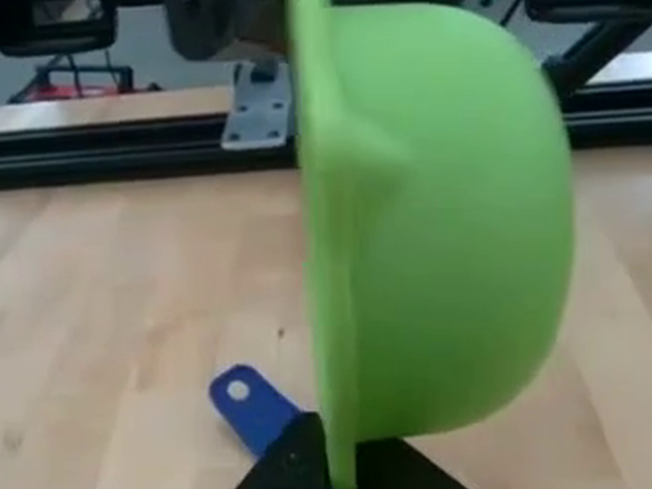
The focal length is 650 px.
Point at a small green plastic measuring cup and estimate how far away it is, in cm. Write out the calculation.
Pixel: (432, 134)
Opposite edges: (311, 245), (571, 225)
Size in the image = √((571 - 311)² + (245 - 225)²) = 261 px
Physical size ≈ 3.2 cm
Depth = focal length · physical size / size in the image = 650 · 3.2 / 261 = 8.0 cm
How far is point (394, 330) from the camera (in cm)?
7.7
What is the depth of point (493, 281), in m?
0.08
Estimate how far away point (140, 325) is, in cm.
38.2
